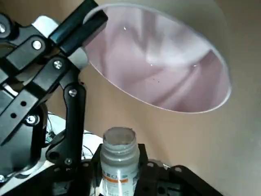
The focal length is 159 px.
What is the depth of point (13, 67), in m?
0.114
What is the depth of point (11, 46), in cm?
12.2
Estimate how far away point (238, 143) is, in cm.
37.4
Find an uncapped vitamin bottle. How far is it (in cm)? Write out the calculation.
Position in the image: (120, 173)
Opposite edges: (100, 161), (138, 161)
Apparent size = 138 − 100 = 38 px
Real size ≈ 2.8 cm
Depth = focal length × real size ÷ apparent size = 159 × 2.8 ÷ 38 = 11.7 cm
